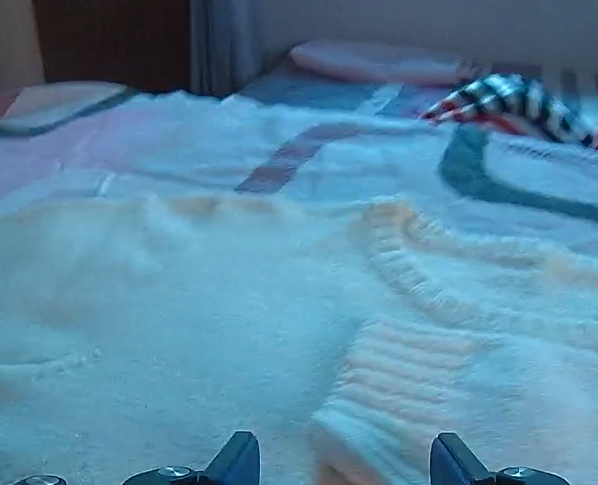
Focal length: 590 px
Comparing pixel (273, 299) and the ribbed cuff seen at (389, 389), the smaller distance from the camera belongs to the ribbed cuff seen at (389, 389).
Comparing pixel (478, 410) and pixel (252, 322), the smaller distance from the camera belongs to pixel (478, 410).
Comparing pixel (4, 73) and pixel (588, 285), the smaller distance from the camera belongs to pixel (588, 285).
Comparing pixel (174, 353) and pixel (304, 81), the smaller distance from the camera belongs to pixel (174, 353).
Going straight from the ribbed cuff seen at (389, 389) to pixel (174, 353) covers 77 millimeters.
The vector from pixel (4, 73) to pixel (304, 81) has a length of 1517 millimeters.
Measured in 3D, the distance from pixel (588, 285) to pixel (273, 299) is 132 millimeters.
